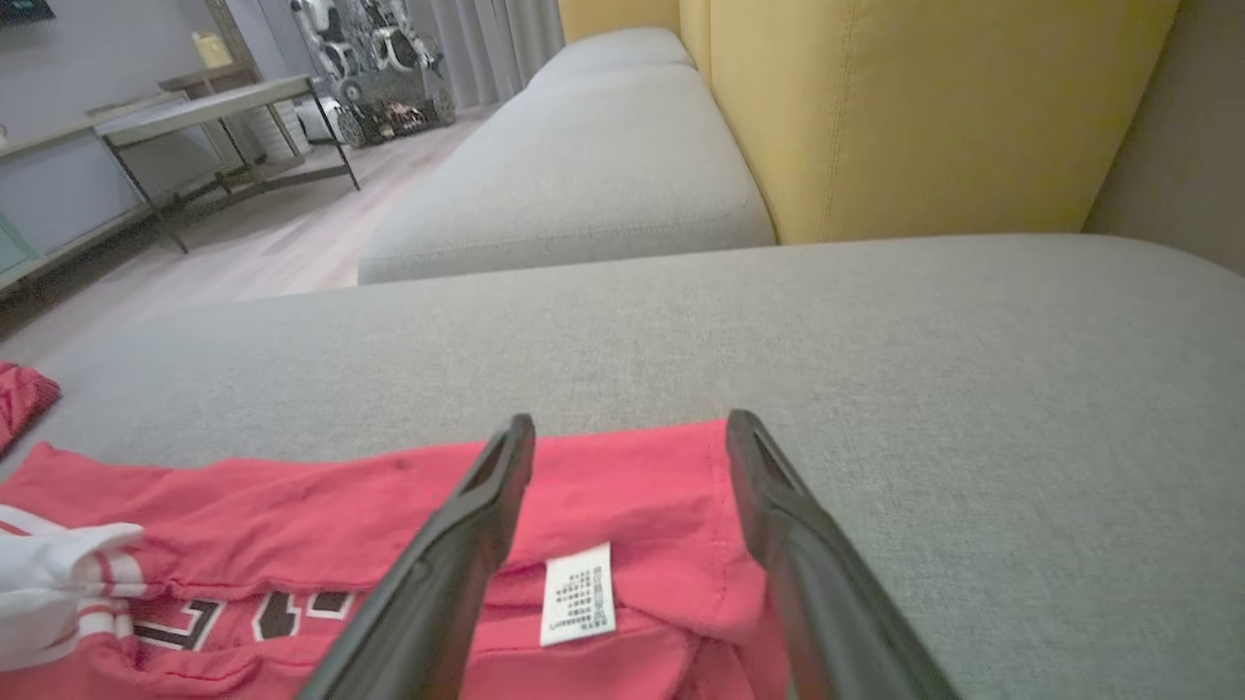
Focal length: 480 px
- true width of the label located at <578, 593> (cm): 2.5
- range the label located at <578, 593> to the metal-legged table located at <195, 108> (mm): 2357
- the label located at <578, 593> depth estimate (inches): 6.5
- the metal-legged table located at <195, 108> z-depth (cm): 162.5
